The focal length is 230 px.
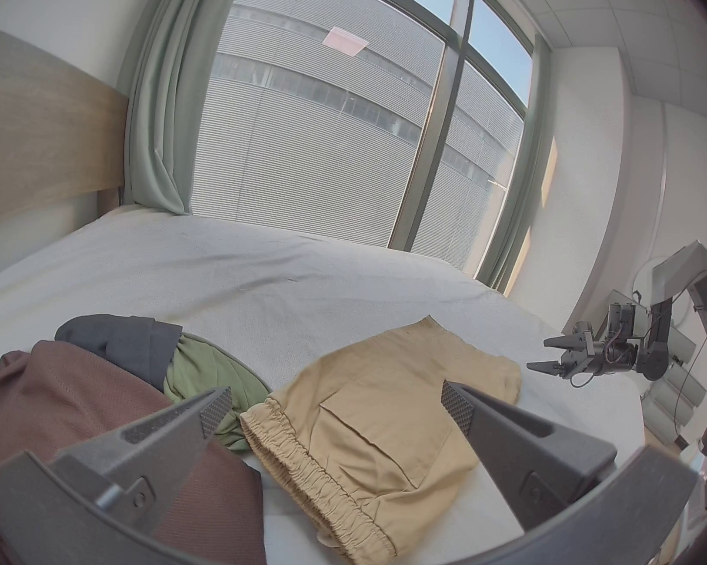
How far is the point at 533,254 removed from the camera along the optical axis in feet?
5.522

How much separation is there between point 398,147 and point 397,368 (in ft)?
4.599

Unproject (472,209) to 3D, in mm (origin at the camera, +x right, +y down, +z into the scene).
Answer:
(996, -593, 1719)

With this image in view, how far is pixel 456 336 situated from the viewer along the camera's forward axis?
0.509m

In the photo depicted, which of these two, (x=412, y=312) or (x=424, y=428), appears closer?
(x=424, y=428)

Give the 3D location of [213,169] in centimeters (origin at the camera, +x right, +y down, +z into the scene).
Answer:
(-66.1, -54.1, 87.8)

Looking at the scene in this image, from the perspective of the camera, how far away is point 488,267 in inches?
75.24

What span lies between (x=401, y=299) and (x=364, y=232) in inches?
34.35

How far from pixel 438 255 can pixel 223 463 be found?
71.53 inches

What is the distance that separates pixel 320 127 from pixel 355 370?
3.979 feet

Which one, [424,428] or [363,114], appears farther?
[363,114]

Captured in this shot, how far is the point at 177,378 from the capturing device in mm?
168

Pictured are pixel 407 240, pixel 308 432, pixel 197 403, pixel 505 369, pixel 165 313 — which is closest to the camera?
pixel 197 403

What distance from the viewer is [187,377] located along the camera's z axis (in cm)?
17.6

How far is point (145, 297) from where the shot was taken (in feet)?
0.904

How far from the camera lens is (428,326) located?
0.518m

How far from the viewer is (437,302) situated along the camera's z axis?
71.9cm

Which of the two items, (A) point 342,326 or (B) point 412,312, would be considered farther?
(B) point 412,312

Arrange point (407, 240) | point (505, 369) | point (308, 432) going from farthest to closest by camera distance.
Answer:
point (407, 240) → point (505, 369) → point (308, 432)

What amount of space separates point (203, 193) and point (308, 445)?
1153mm

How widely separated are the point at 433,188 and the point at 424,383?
145.3 cm

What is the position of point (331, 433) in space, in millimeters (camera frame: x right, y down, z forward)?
(-18, 138, 182)

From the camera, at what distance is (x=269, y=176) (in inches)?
40.39
